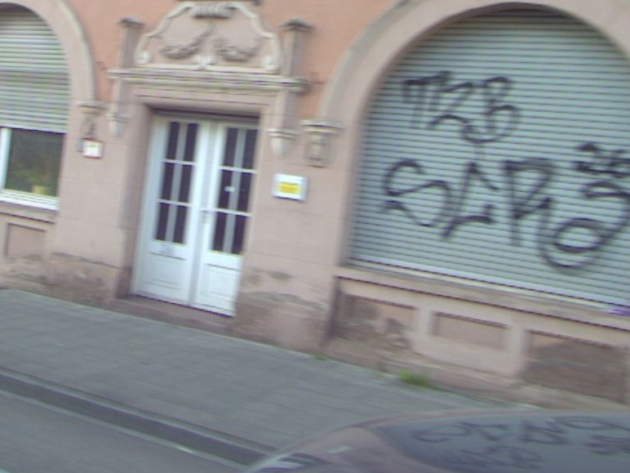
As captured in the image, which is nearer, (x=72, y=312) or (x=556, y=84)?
(x=556, y=84)

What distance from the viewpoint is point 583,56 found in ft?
24.7

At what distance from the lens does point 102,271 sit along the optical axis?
908 cm

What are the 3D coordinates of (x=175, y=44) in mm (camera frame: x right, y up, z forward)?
(-1548, 2052, 8755)

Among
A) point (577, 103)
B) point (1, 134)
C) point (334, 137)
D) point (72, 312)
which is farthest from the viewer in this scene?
point (1, 134)

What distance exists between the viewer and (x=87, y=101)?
9.20 meters

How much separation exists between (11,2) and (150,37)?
2.29 meters

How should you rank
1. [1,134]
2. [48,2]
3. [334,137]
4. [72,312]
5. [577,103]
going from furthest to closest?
[1,134], [48,2], [72,312], [334,137], [577,103]

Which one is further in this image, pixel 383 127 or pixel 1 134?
pixel 1 134

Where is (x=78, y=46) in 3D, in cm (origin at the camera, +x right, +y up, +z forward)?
(-283, 218, 929)

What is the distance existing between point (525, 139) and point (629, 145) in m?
0.82

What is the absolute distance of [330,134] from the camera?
8050 mm

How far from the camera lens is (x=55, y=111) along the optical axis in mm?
9758

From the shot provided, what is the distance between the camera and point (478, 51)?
7.85 meters

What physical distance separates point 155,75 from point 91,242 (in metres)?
2.03

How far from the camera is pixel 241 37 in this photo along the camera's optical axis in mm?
8469

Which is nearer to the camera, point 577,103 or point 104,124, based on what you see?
point 577,103

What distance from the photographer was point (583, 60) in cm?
754

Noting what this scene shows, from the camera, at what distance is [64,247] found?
368 inches

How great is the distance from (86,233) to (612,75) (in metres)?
5.65

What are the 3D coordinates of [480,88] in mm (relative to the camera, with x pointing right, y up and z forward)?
(1500, 1333, 7848)

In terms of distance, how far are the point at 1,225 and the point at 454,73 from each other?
18.9ft

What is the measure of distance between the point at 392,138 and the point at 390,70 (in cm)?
64
